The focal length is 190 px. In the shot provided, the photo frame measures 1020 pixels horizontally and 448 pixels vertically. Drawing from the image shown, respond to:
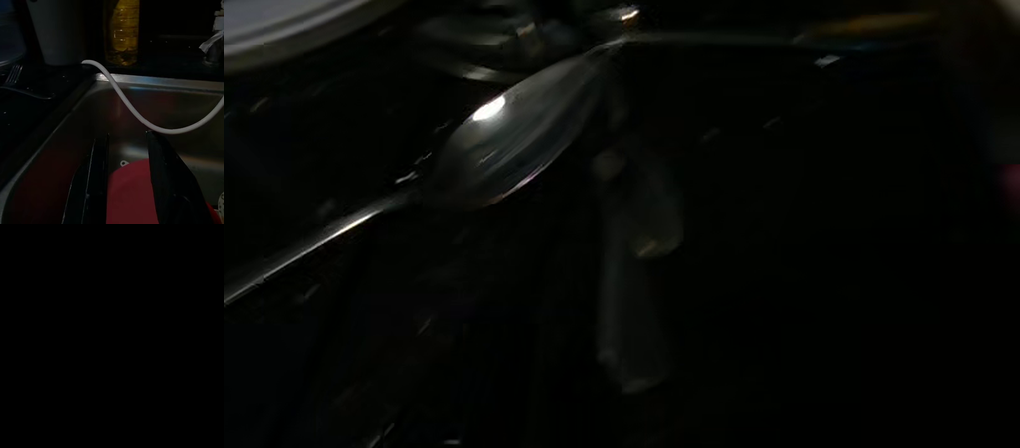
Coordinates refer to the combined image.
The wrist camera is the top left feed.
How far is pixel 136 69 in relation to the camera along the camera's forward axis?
419mm

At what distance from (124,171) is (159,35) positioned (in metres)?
0.33

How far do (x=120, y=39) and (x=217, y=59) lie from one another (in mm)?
210

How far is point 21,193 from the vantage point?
217mm

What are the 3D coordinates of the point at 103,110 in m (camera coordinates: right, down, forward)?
(-0.018, -0.005, 0.407)

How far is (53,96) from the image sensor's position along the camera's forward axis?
319 mm

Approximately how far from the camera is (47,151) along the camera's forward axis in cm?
26.9

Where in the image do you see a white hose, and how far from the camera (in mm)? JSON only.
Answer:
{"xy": [150, 125], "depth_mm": 401}

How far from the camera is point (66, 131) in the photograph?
0.32 m

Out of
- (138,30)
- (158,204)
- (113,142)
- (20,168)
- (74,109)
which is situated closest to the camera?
(158,204)

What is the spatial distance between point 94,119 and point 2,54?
266mm

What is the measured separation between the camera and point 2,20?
15.81 inches

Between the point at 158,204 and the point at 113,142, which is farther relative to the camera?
the point at 113,142

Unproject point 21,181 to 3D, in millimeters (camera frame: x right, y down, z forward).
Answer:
(-106, 81, 220)

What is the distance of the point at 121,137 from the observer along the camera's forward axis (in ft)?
1.51

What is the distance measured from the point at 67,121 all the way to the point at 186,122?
25.8 centimetres

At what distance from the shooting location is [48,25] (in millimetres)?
385

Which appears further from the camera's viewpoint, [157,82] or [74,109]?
[157,82]
